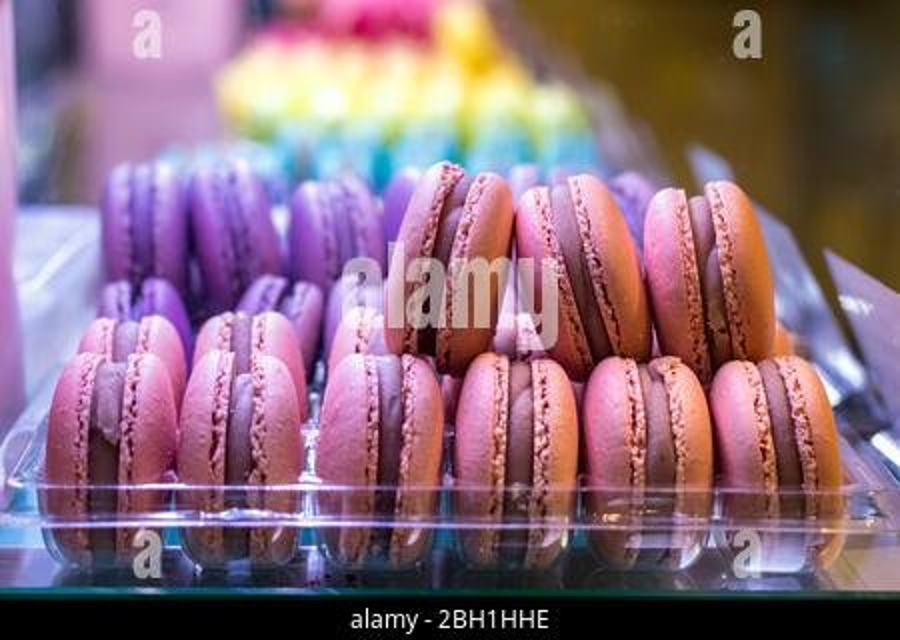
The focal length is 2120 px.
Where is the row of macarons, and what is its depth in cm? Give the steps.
Pixel: (409, 445)
Edge pixels: (49, 439), (835, 457)
Size in pixels = √((835 − 49)² + (457 − 439)²) = 786 px
Actual size ≈ 17.4 cm
Depth = focal length × actual size / size in pixels = 2120 × 17.4 / 786 = 46.9 cm
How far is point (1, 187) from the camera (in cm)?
56.1
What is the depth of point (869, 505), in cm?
47.9
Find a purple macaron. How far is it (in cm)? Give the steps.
Pixel: (233, 231)
Edge pixels: (229, 163), (235, 305)
Size in pixels = √((235 − 229)² + (305 − 163)²) = 142 px
Actual size ≈ 4.0 cm
Depth = focal length × actual size / size in pixels = 2120 × 4.0 / 142 = 59.7 cm
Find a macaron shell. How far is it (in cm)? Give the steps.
Pixel: (349, 453)
Edge pixels: (345, 561), (353, 355)
Size in pixels = √((353 − 345)² + (561 − 355)²) = 206 px
Actual size ≈ 4.5 cm
Depth = focal length × actual size / size in pixels = 2120 × 4.5 / 206 = 46.3 cm
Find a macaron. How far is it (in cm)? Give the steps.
Pixel: (455, 253)
Edge pixels: (439, 371), (465, 173)
Size in pixels = √((465 − 439)² + (371 − 173)²) = 200 px
Actual size ≈ 4.6 cm
Depth = focal length × actual size / size in pixels = 2120 × 4.6 / 200 = 48.8 cm
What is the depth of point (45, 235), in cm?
69.5
